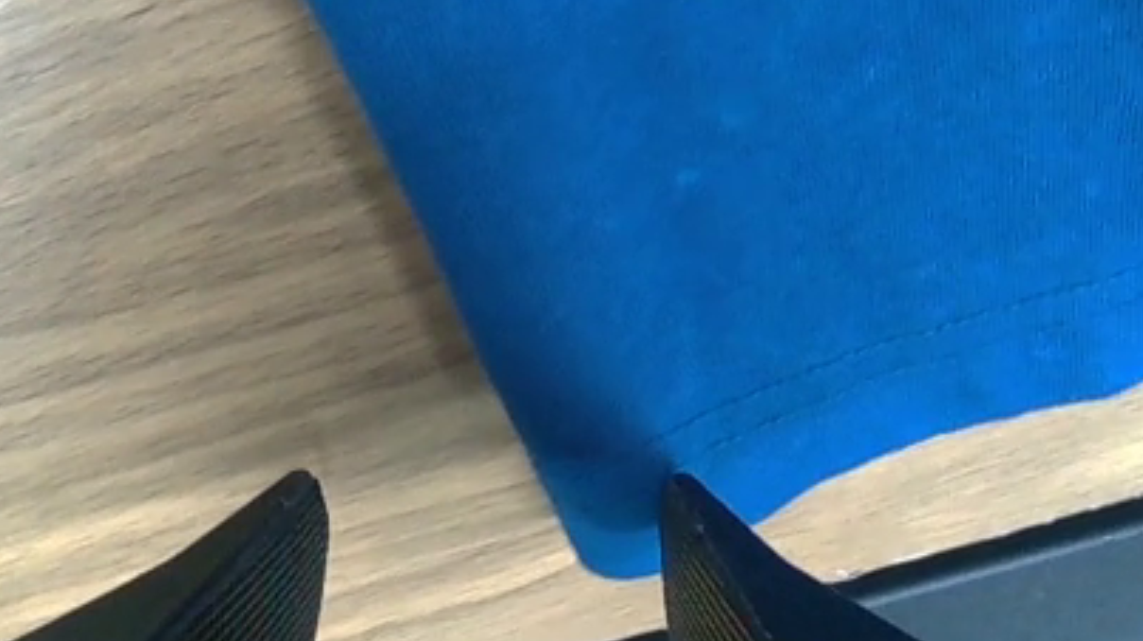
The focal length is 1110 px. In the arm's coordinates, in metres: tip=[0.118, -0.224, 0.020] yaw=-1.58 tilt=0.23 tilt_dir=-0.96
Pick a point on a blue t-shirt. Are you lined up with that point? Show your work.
Blue t-shirt: at (874, 58)
Going straight down, the gripper lands at: (473, 443)
Error right in the picture: about 0.044 m
Error up in the picture: about 0.058 m
Picture right, in the arm's axes = (cos(yaw), sin(yaw)) = (cos(-1.58), sin(-1.58)) = (-0.009, -1.000)
Picture up, in the arm's axes = (-sin(yaw), cos(yaw)) = (1.000, -0.009)
Move = error right * picture right + error up * picture up = 0.044 * (-0.009, -1.000) + 0.058 * (1.000, -0.009) = (0.058, -0.045) m
New position = tip + move = (0.118, -0.224) + (0.058, -0.045) = (0.176, -0.269) m
Distance to move = sqrt(0.058^2 + (-0.045)^2) = 0.073 m
Lined up (within 0.02 m)? 0.073 >= 0.02, so no
